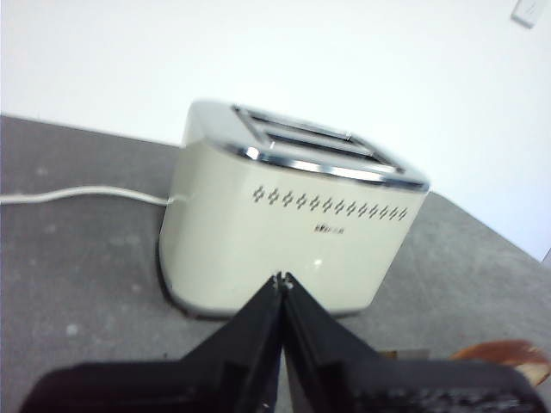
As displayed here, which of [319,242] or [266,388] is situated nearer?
[266,388]

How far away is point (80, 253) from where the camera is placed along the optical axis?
0.40 metres

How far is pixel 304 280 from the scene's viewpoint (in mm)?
380

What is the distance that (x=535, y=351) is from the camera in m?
0.27

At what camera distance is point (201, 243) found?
0.34 m

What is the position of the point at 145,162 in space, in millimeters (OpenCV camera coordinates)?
(-228, -75, 653)

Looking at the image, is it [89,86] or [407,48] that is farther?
[407,48]

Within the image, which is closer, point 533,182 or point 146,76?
point 146,76

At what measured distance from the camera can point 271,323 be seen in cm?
10.2

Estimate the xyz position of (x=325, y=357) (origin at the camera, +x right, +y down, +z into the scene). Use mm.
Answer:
(9, 31, 80)

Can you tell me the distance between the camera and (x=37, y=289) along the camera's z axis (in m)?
0.34

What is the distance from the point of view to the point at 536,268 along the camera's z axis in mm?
825

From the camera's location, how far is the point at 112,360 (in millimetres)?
307

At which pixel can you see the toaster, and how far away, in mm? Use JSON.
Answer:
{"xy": [284, 232], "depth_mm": 341}

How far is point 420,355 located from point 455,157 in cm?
78.2

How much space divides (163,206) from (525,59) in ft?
3.17

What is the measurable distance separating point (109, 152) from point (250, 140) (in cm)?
41.4

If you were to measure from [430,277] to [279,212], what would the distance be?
39.2 centimetres
